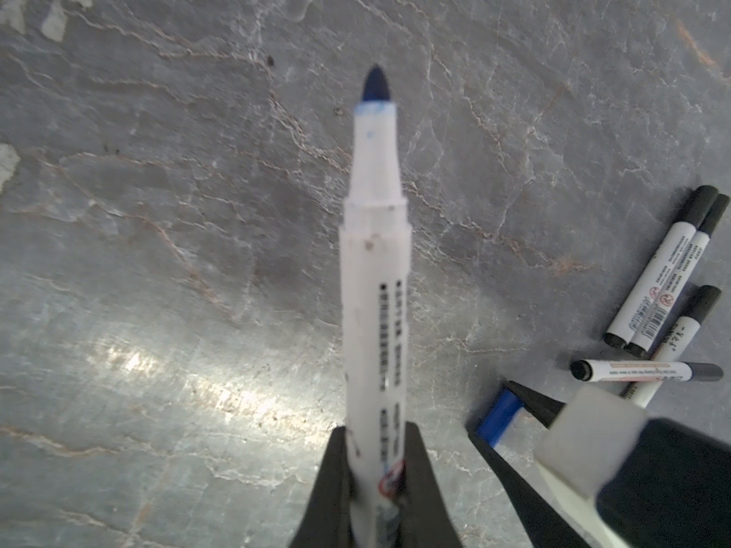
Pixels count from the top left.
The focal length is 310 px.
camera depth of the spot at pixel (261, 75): 4.8 inches.
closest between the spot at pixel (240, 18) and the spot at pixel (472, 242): The spot at pixel (240, 18).
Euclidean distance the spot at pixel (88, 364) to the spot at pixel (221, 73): 4.6 inches.
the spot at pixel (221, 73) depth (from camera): 4.6 inches.
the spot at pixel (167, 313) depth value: 5.0 inches.
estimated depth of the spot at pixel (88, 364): 4.7 inches.
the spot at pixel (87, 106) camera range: 4.2 inches.
